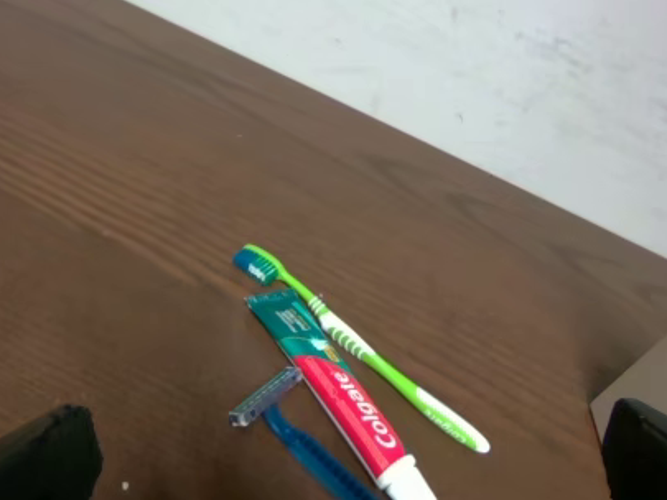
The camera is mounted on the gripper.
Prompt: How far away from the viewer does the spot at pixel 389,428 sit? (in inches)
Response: approximately 10.3 in

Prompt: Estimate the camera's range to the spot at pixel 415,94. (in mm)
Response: approximately 570 mm

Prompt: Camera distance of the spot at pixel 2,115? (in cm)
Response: approximately 36.4 cm

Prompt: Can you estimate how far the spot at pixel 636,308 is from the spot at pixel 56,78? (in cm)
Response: approximately 53.9 cm

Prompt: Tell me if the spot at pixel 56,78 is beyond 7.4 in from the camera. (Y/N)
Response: Y

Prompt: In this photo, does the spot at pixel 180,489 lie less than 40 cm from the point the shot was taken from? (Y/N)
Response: Y

